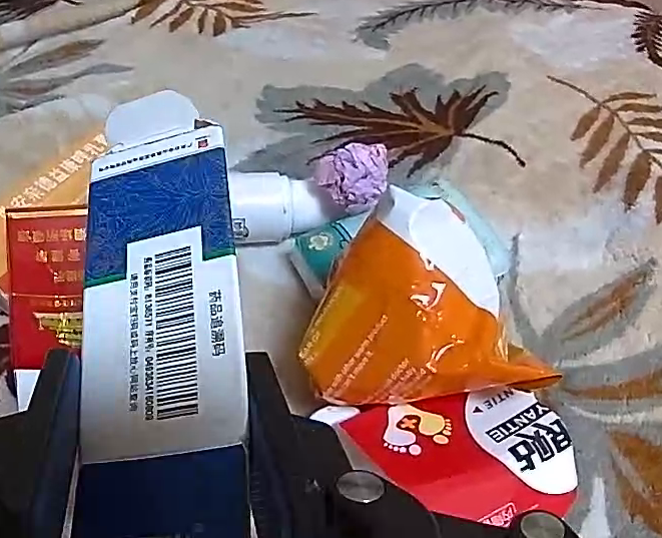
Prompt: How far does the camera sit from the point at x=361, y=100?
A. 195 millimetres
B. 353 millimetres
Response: B.

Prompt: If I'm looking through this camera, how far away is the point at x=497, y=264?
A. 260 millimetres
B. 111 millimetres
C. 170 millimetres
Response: A.

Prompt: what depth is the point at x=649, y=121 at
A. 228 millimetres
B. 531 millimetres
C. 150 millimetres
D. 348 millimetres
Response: D.

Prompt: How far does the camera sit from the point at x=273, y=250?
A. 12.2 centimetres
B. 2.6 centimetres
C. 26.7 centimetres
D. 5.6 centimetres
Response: C.

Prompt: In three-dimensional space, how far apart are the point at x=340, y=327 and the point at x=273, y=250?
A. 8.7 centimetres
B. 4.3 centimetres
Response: A.

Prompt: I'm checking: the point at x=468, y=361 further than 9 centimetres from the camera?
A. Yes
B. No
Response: A.

